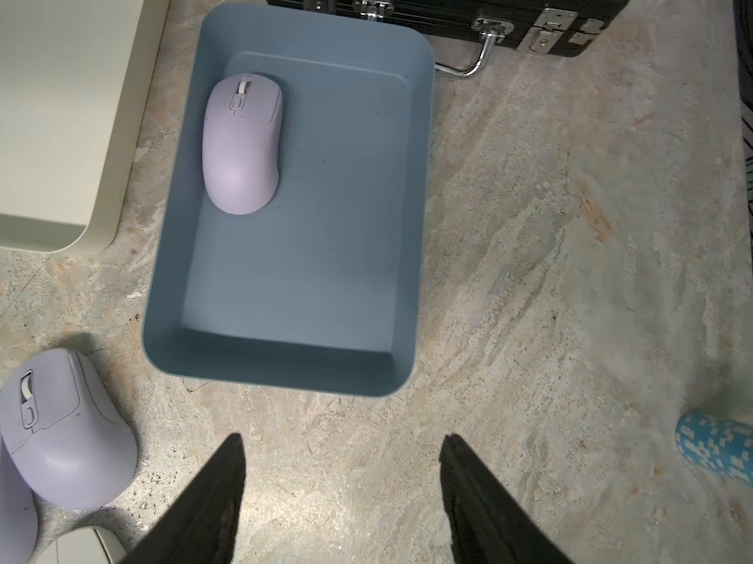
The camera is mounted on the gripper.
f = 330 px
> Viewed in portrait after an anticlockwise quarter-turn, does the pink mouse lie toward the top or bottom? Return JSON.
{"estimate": "bottom"}
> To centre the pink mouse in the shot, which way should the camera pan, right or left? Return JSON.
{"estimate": "left"}
